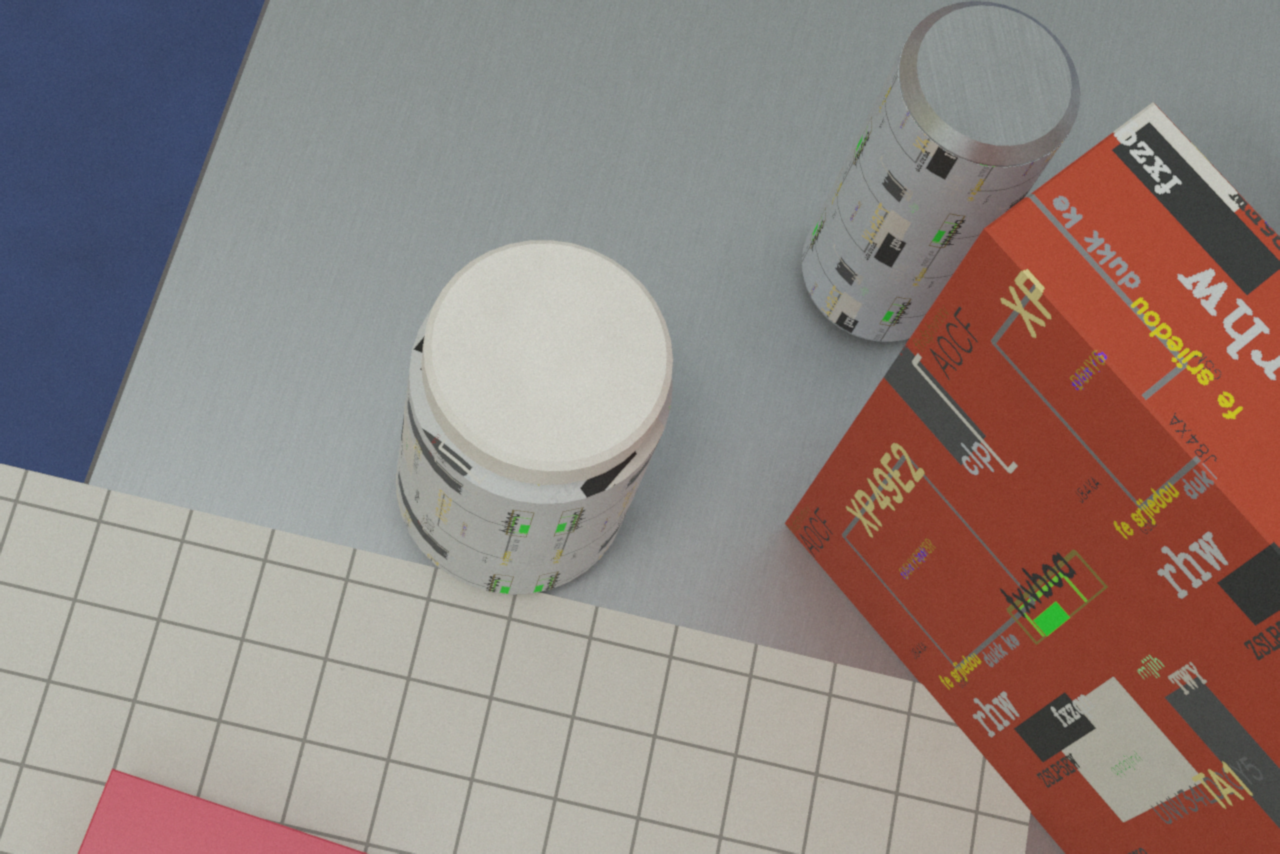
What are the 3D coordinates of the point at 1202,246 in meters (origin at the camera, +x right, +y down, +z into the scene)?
(0.130, -0.042, 0.491)

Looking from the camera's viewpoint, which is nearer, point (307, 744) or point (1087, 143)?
point (307, 744)

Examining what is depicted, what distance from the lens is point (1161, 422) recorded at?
474mm

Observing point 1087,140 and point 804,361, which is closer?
point 804,361

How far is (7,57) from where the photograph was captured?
63.75 inches

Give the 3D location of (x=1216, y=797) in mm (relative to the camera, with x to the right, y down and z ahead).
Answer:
(151, 97, 557)

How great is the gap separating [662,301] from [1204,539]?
0.260 metres

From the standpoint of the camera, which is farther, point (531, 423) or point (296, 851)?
point (296, 851)

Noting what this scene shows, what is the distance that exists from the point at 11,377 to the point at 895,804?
103.4cm

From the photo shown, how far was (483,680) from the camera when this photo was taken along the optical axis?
0.650m

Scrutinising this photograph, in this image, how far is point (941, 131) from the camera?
0.591 m

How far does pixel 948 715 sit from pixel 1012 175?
17.6 cm

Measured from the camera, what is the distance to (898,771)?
66.0 centimetres

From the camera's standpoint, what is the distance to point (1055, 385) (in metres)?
0.500

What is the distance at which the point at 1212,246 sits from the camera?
19.34 inches

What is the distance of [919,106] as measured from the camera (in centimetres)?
59.3

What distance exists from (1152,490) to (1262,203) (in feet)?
0.974
